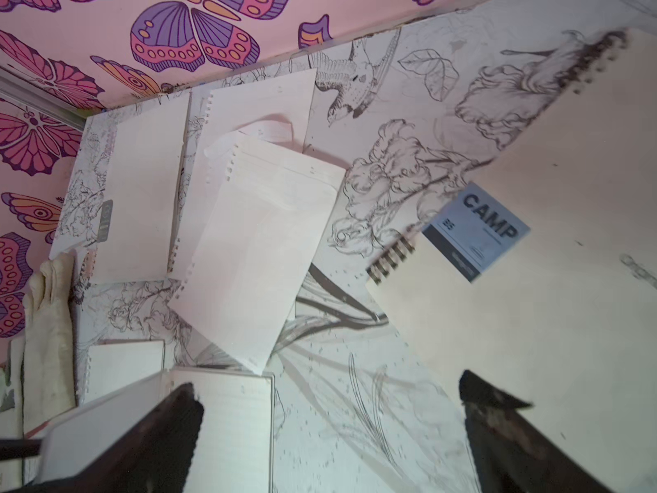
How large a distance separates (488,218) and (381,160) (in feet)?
0.354

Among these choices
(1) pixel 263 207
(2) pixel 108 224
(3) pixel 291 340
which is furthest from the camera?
(2) pixel 108 224

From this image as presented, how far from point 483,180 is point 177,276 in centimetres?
36.3

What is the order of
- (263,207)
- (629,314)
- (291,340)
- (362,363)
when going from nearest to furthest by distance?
(629,314) → (362,363) → (291,340) → (263,207)

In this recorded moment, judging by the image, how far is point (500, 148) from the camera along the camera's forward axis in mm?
226

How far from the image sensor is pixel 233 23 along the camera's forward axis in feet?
1.142

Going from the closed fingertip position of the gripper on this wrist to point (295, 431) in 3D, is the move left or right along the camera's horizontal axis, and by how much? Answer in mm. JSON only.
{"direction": "left", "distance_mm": 31}

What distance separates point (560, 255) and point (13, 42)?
77.2 centimetres

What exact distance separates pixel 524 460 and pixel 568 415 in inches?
6.48

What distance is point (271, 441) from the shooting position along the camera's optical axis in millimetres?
265

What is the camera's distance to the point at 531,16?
0.768ft

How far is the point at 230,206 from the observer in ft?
1.091

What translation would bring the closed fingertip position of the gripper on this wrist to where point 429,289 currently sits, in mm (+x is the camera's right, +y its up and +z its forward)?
(82, 17, 132)

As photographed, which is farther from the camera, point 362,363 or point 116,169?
point 116,169

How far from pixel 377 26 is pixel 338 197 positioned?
190mm

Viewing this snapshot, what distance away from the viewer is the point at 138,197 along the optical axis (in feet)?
1.377

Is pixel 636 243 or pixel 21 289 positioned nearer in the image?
pixel 636 243

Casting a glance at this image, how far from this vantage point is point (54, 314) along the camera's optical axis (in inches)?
17.07

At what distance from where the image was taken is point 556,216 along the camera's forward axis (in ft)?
0.656

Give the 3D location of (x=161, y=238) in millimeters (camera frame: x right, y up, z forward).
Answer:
(-229, 10, 380)

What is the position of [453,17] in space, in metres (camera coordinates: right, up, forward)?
(0.121, 0.207, 0.265)

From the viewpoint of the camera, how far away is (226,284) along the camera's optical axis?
323mm

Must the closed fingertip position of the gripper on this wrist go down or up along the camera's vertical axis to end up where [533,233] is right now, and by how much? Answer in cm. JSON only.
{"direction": "up", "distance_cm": 5.8}

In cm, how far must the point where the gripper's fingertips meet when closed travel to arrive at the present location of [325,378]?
17.0

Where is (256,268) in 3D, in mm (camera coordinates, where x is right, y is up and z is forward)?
(-80, -23, 307)

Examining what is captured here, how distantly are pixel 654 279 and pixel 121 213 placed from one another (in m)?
0.590
